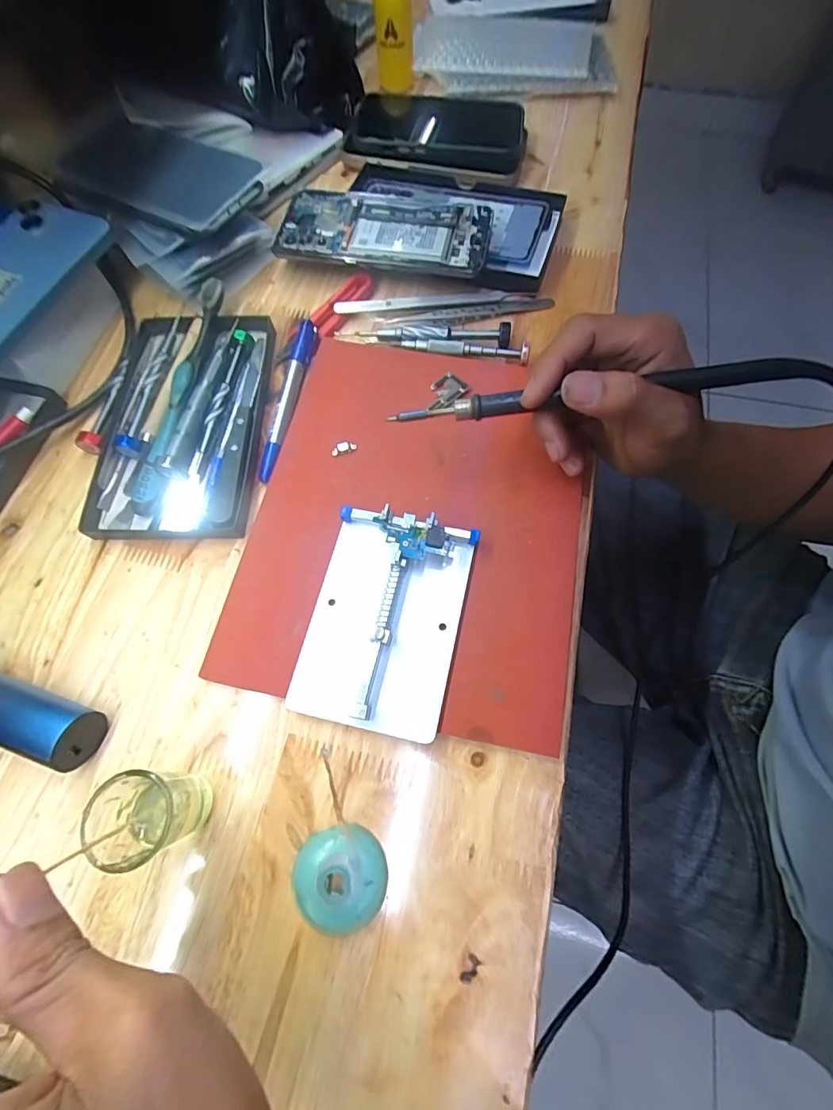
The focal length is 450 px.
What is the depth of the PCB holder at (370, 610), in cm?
24.8
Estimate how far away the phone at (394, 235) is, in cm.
35.3
